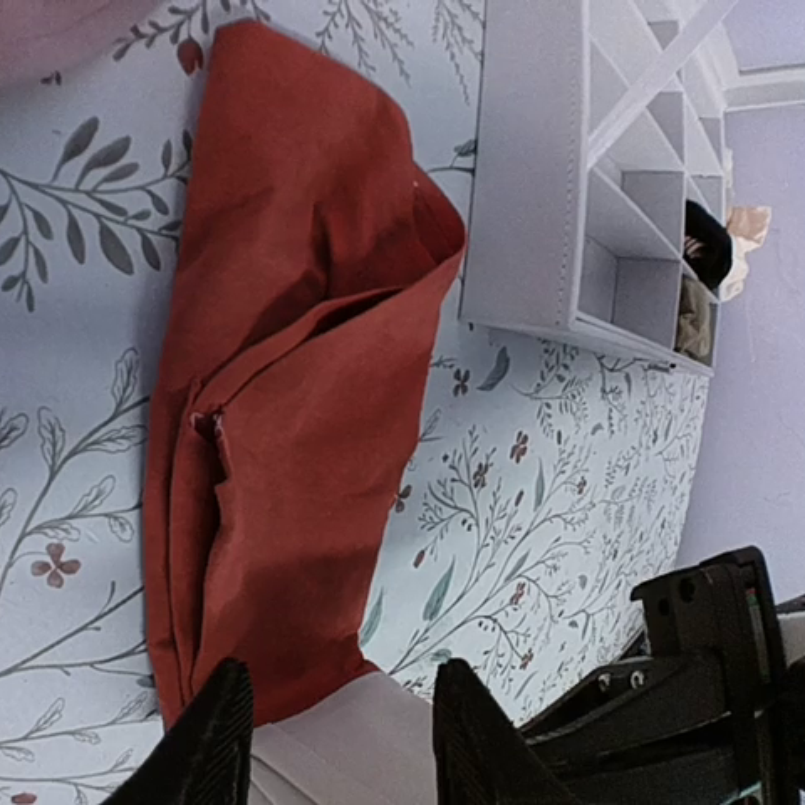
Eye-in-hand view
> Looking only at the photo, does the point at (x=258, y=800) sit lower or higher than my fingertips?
lower
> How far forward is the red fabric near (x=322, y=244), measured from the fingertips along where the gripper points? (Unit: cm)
10 centimetres
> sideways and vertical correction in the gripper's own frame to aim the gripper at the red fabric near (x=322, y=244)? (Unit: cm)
left: 1 centimetre, up: 6 centimetres
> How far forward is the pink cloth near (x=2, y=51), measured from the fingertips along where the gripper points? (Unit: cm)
4 centimetres
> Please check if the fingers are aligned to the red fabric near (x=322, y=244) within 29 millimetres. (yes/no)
no
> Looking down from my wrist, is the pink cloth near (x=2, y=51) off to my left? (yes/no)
yes
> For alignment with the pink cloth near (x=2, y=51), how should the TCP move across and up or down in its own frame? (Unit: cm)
left: 7 centimetres / up: 11 centimetres
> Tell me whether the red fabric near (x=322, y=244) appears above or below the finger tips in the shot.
above
